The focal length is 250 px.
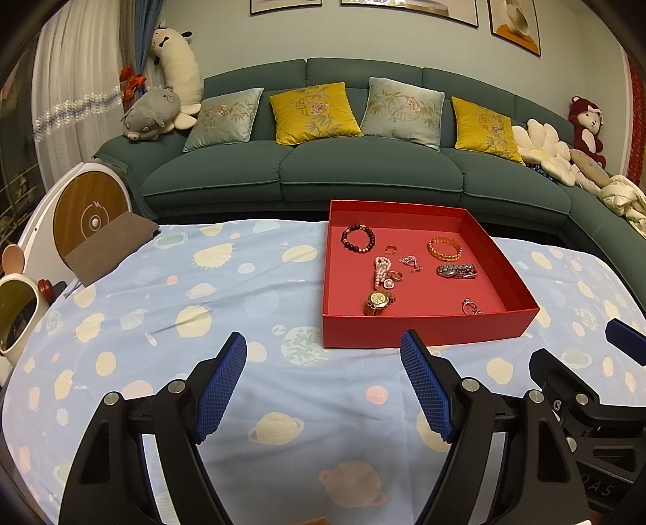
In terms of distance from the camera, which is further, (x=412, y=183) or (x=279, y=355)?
(x=412, y=183)

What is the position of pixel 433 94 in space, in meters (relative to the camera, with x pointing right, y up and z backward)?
(0.579, 0.942, -0.991)

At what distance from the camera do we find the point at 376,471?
0.141 meters

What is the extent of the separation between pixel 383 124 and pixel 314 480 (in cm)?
131.4

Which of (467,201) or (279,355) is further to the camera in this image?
(467,201)

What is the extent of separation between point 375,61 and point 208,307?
1.585m

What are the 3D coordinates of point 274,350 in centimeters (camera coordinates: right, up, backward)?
(-4.9, -7.7, -23.5)

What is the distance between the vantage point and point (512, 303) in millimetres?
246

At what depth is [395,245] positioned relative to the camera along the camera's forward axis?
37.2 cm

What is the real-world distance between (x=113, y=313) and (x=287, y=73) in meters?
1.526

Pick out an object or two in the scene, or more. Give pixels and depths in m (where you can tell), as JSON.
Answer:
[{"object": "dark bead bracelet", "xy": [358, 238]}, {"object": "metal watch band", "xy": [457, 271]}, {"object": "gold watch", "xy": [378, 302], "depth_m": 0.256}, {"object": "orange bangle", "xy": [444, 248]}, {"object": "red tray", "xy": [428, 332], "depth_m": 0.213}, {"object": "pearl strand", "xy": [382, 269]}]

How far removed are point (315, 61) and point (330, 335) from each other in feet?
5.225

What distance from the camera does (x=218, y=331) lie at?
0.820 feet

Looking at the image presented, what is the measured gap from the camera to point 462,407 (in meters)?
0.061

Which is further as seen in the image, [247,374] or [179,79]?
[179,79]

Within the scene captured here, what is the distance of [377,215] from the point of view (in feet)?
1.297

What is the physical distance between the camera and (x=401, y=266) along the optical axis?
33.3 centimetres

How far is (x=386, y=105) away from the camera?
1.032 m
